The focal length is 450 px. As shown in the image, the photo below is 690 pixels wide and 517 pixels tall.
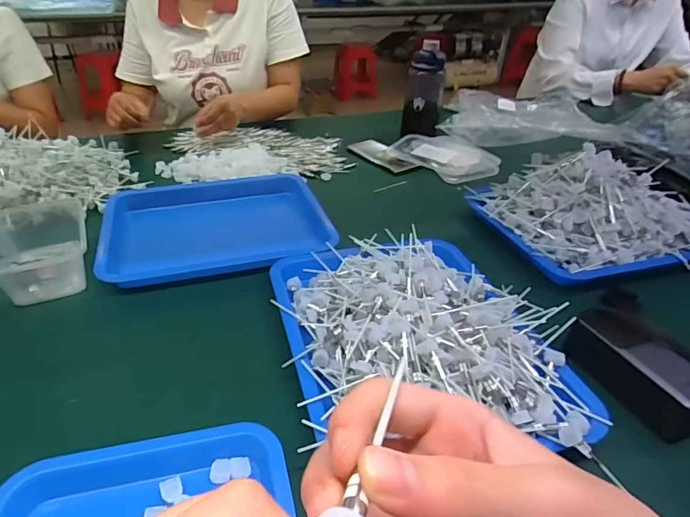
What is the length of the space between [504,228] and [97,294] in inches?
23.18

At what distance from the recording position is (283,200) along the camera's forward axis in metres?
0.814

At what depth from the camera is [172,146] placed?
38.80 inches

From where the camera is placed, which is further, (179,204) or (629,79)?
(629,79)

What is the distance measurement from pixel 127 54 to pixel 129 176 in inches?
18.50

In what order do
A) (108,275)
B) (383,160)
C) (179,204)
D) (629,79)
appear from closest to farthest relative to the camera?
(108,275), (179,204), (383,160), (629,79)

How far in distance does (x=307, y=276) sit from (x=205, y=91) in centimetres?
71.6

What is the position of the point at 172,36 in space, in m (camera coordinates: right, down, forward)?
(-0.419, -0.538, 1.058)

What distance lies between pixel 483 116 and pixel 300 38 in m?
0.498

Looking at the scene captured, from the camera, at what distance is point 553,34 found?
1.436 m

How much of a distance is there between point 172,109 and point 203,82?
12.8 cm

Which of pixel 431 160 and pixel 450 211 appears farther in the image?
pixel 431 160

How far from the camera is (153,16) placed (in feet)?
3.472

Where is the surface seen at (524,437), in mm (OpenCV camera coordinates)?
(62, 62, 162)

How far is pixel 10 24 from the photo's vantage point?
105.5 centimetres

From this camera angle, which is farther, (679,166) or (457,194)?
(679,166)

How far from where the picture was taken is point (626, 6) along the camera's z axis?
139.8cm

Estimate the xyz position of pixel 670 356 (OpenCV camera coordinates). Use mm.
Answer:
(313, 95, 460)

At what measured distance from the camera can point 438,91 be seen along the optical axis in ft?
3.314

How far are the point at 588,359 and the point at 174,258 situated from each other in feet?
2.038

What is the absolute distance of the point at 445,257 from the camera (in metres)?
0.618

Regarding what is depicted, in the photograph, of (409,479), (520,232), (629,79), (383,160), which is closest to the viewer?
(409,479)

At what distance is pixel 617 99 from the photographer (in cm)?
137.6
